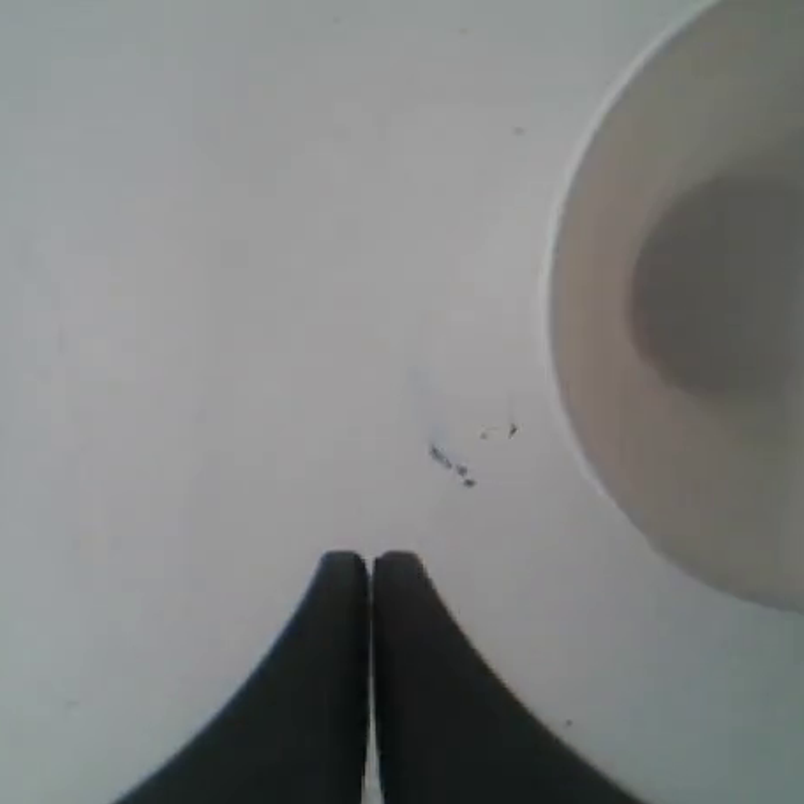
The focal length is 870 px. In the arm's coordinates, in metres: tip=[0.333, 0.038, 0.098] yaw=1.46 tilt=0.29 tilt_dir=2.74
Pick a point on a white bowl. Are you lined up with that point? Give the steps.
White bowl: pixel (750, 318)
Where the gripper would land: (334, 486)
Offset right in the picture ≈ 0.101 m
Offset up in the picture ≈ 0.040 m
Picture right, in the arm's axes = (cos(yaw), sin(yaw)) = (cos(1.46), sin(1.46)) = (0.111, 0.994)
Picture up, in the arm's axes = (-sin(yaw), cos(yaw)) = (-0.994, 0.111)
Move = offset right × picture right + offset up × picture up = 0.101 × (0.111, 0.994) + 0.040 × (-0.994, 0.111) = (-0.029, 0.105) m
Target = tip + move = (0.333, 0.038) + (-0.029, 0.105) = (0.304, 0.143) m
Length of the move = √((-0.029)² + 0.105²) = 0.109 m
Lined up (within 0.02 m)? 0.109 ≥ 0.02, so no
